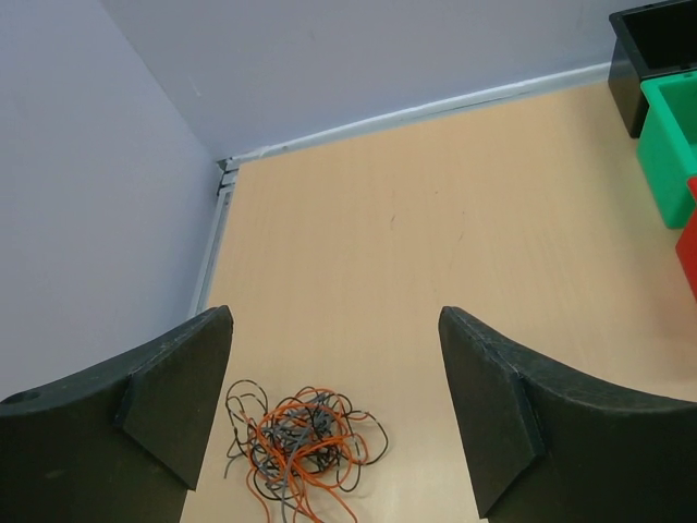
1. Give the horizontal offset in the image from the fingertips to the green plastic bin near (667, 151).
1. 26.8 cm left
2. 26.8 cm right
2
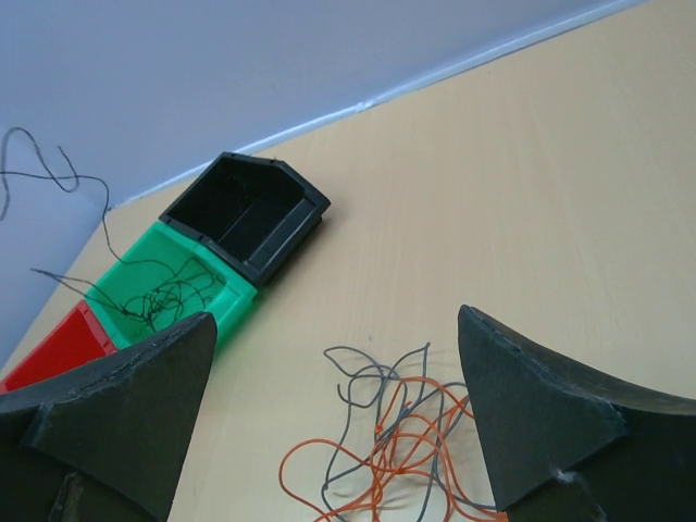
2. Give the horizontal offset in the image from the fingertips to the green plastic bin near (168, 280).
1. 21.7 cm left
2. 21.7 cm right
1
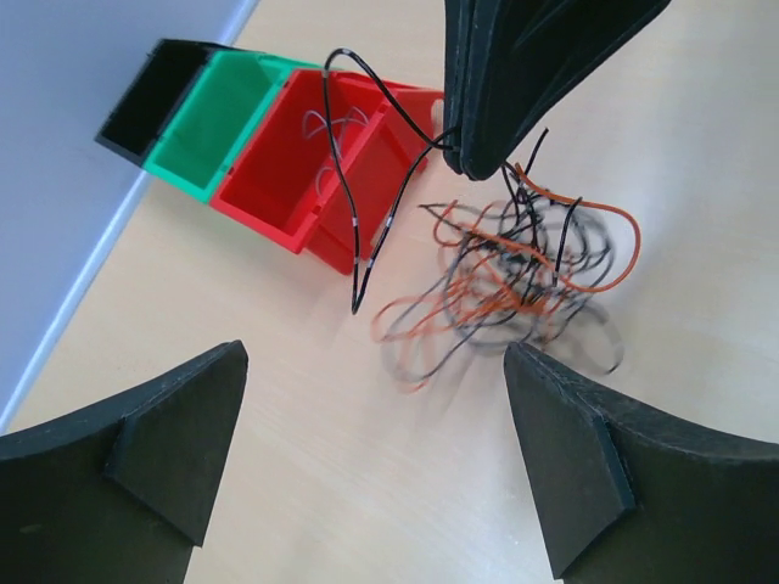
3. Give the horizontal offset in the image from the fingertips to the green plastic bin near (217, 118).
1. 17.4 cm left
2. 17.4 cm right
1
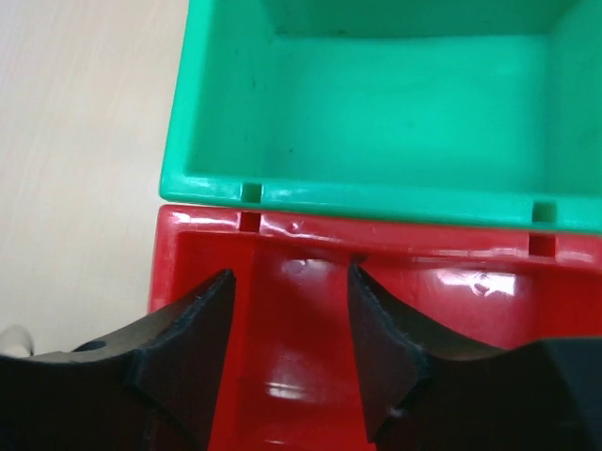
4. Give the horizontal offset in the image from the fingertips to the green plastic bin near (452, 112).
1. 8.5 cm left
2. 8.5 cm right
2
